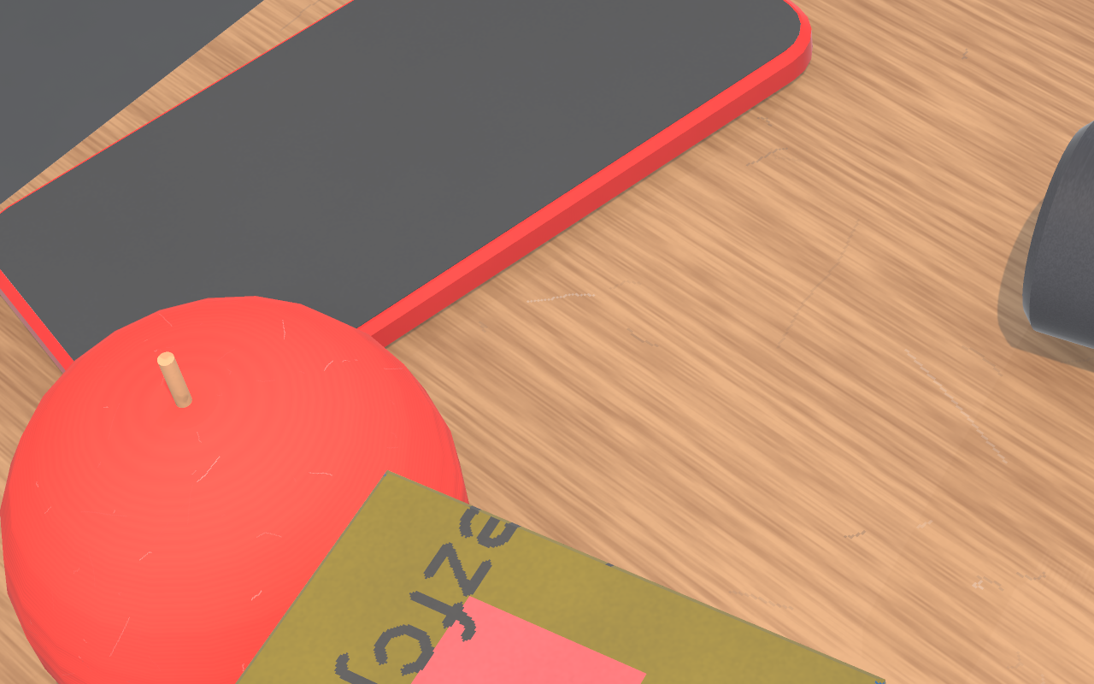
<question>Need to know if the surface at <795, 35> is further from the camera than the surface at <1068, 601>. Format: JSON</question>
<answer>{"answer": true}</answer>
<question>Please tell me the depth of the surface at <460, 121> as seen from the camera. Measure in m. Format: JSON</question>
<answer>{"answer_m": 0.454}</answer>
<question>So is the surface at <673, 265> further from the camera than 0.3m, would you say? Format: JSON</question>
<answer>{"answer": true}</answer>
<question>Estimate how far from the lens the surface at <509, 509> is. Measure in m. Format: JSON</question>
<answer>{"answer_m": 0.407}</answer>
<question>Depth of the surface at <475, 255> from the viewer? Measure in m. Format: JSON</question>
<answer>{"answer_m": 0.433}</answer>
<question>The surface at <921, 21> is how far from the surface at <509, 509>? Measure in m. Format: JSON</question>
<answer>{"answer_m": 0.135}</answer>
